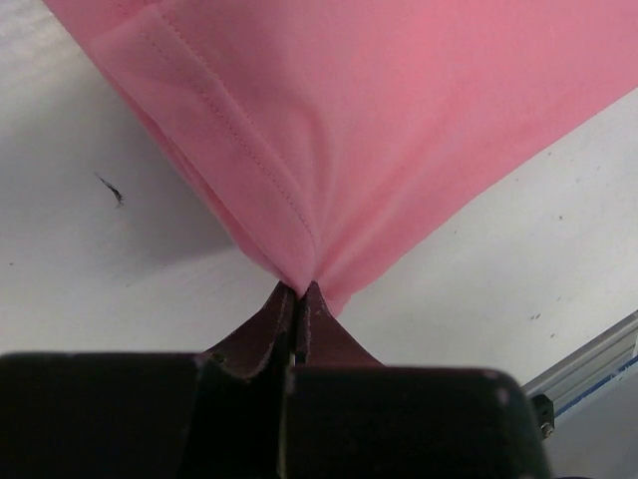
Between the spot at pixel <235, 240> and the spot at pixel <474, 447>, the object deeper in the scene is the spot at pixel <235, 240>.
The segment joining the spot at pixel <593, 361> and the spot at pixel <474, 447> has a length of 16.4 inches.
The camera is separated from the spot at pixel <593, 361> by 14.0 inches.
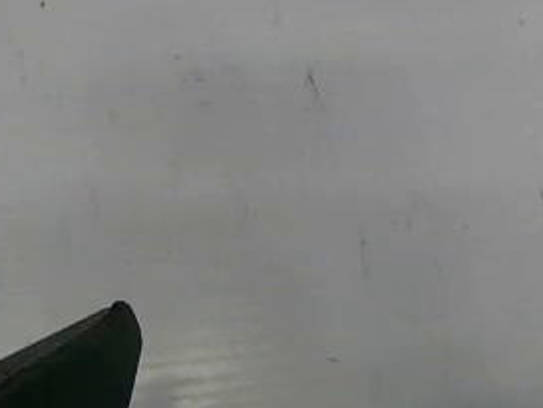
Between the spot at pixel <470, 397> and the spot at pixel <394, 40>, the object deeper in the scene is the spot at pixel <394, 40>.
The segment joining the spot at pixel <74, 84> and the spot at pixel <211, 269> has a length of 2.8 inches.
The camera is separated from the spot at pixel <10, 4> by 10.0 inches.
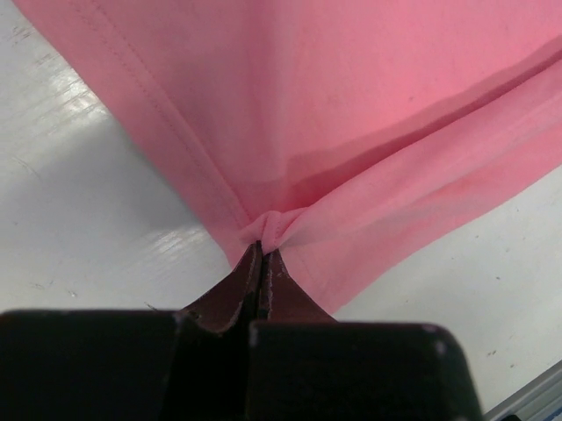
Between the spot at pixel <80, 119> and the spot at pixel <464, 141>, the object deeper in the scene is the spot at pixel <464, 141>.
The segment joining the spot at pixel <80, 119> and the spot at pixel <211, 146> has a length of 2.1 inches.
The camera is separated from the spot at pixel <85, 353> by 1.2 inches.
